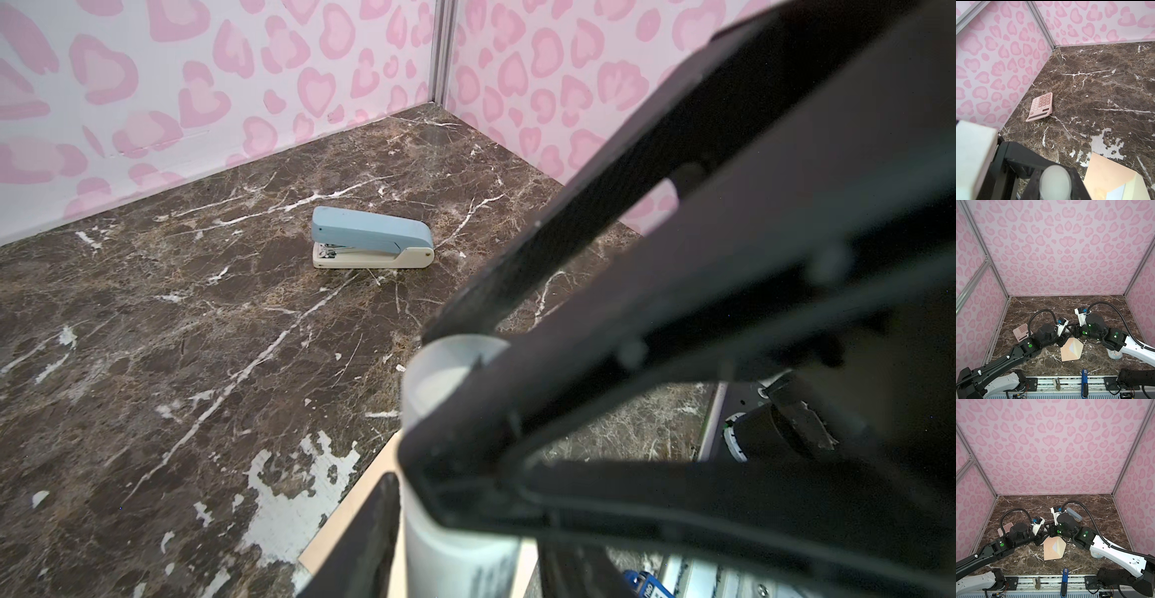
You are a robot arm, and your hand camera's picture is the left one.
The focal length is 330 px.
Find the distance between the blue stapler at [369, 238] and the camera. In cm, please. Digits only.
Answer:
40.3
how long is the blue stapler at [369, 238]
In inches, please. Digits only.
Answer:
5.5
